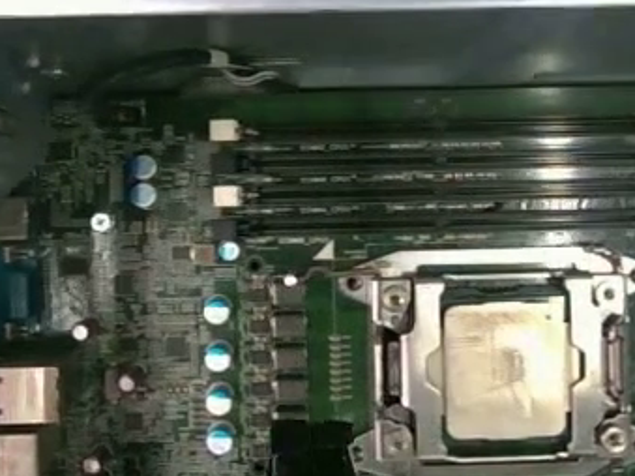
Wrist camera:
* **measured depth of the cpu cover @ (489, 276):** 24cm.
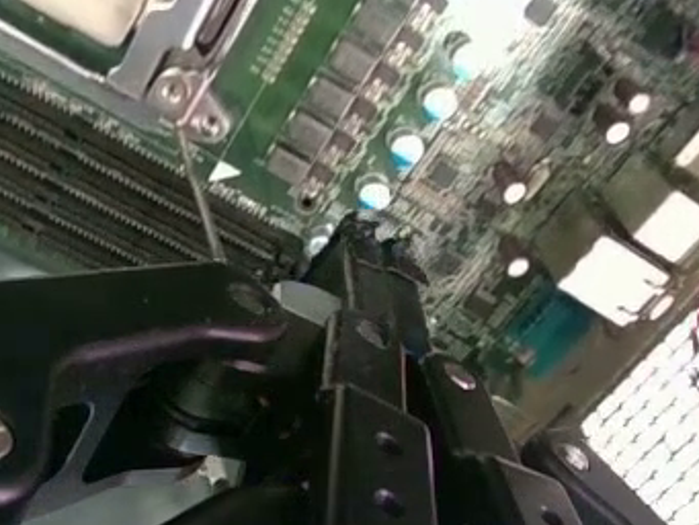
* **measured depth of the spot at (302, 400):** 11cm.
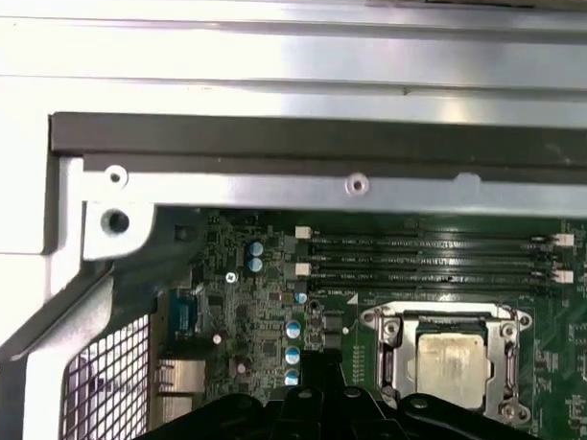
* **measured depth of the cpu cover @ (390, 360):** 22cm.
